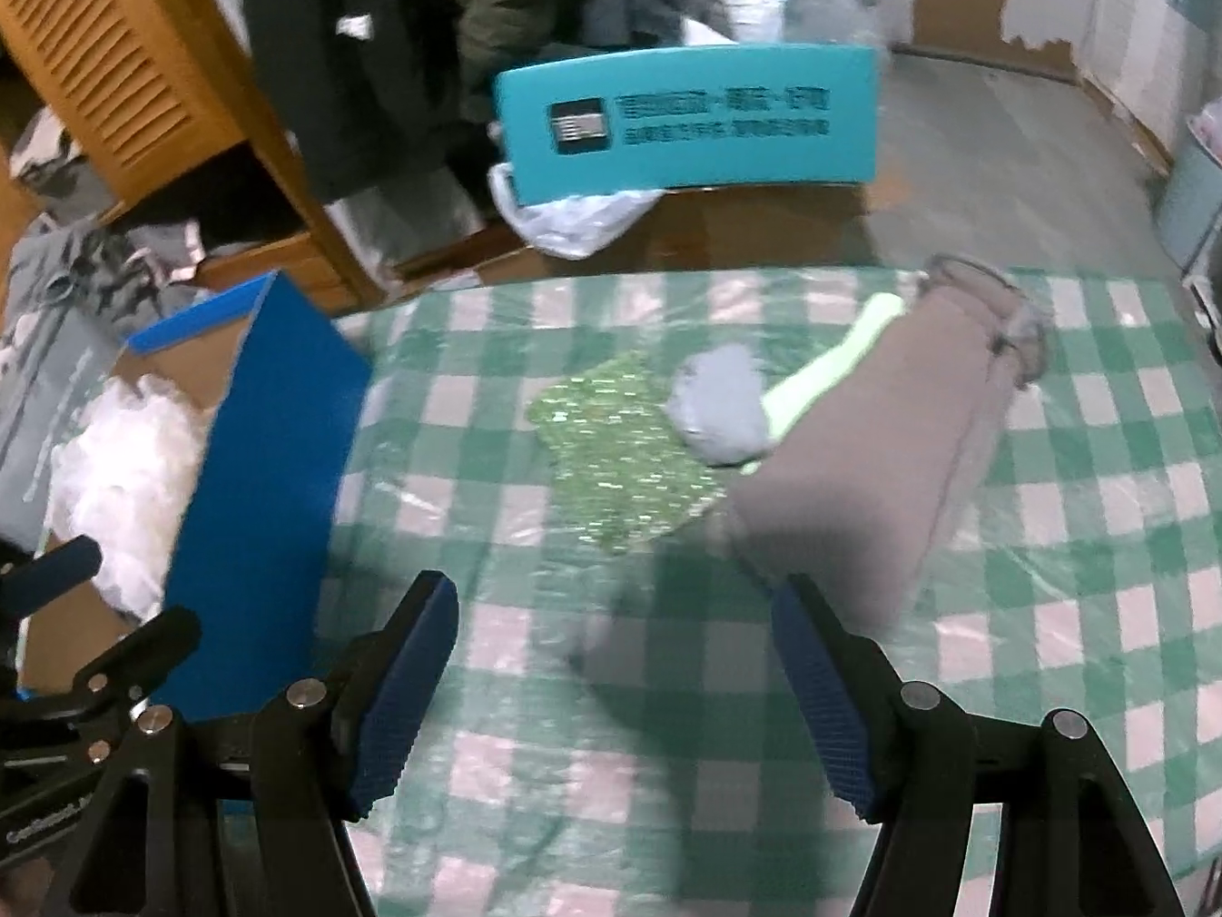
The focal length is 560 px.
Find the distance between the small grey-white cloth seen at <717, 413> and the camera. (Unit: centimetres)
26.8 centimetres
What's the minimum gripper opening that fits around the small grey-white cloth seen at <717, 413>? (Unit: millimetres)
48 millimetres
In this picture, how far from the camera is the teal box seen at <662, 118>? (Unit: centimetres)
43.3 centimetres
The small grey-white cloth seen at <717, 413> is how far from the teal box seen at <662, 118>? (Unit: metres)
0.316 metres
